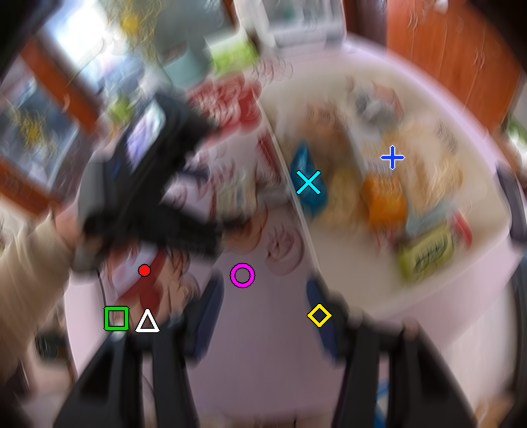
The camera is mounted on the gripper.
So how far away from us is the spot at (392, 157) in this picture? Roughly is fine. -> about 18 centimetres
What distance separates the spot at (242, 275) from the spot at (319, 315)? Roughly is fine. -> about 15 centimetres
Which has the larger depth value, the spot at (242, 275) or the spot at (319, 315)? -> the spot at (242, 275)
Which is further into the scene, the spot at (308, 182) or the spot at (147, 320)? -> the spot at (147, 320)
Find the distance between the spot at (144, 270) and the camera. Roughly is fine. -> about 27 centimetres
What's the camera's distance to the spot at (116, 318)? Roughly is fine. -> about 25 centimetres
